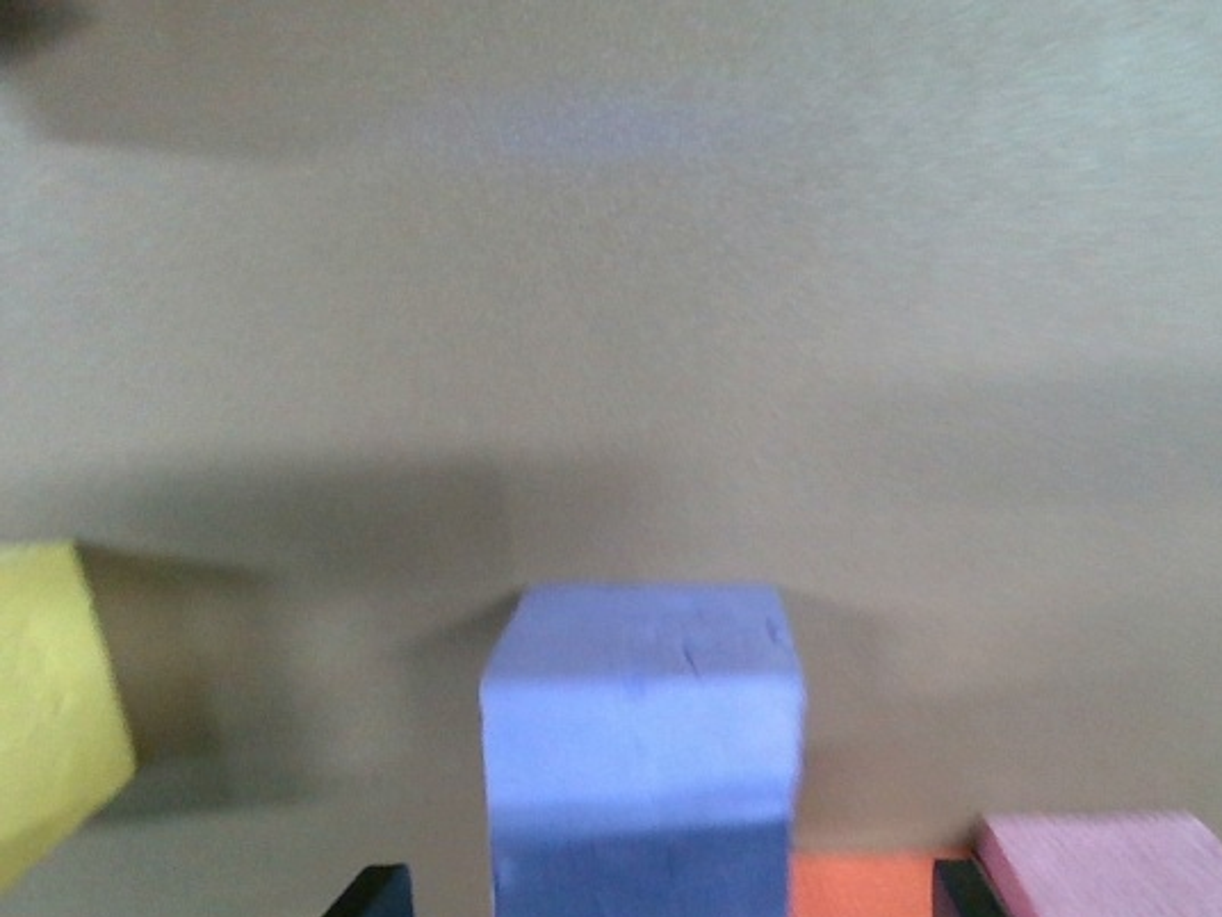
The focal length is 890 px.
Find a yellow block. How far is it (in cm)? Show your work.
Position in the image: (69, 758)
Endpoints: (67, 544), (67, 836)
Apparent size = 836 − 544 = 292 px
True size ≈ 6.8 cm
Distance from the camera = focal length × true size / apparent size = 890 × 6.8 / 292 = 20.7 cm
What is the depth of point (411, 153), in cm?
19.1
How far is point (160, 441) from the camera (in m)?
0.206
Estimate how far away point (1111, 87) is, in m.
0.193
